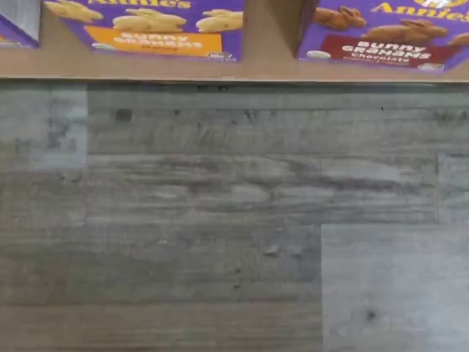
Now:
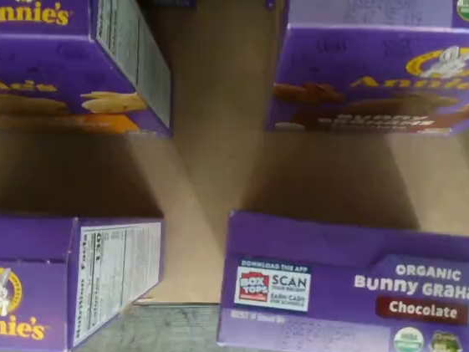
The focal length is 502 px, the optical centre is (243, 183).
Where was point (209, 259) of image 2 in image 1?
[277, 47]
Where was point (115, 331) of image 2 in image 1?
[193, 127]
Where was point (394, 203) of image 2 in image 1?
hidden
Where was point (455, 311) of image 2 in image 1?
out of view
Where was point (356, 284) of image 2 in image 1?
out of view
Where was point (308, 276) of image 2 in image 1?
out of view
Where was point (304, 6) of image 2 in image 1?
out of view
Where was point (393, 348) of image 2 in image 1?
out of view
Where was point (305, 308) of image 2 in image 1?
out of view
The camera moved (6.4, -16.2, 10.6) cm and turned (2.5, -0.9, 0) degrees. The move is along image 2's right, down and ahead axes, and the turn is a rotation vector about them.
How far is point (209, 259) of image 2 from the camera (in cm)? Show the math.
Same point in image 1: (277, 47)
Lens distortion: small
With the camera's turn undone = (277, 47) rotated by (-2.5, 0.9, 0) degrees = (285, 70)
Parallax in y = 70 − 259 = -189 px
Pixels from centre = 70 − 183 = -113 px
Depth = (focal length × move down − pixels from centre × move ahead) ÷ parallax = (502 × (-16.2) − (-113) × 10.6) ÷ (-189) = (-8132.4 − (-1197.8)) ÷ (-189) = -6934.6 ÷ (-189) = 36.7 cm
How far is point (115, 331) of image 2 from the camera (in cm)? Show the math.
Same point in image 1: (193, 127)
Lens distortion: small
With the camera's turn undone = (193, 127) rotated by (-2.5, 0.9, 0) degrees = (201, 149)
Parallax in y = 149 − 331 = -182 px
Pixels from centre = 149 − 183 = -34 px
Depth = (focal length × move down − pixels from centre × move ahead) ÷ parallax = (502 × (-16.2) − (-34) × 10.6) ÷ (-182) = (-8132.4 − (-360.4)) ÷ (-182) = -7772 ÷ (-182) = 42.7 cm
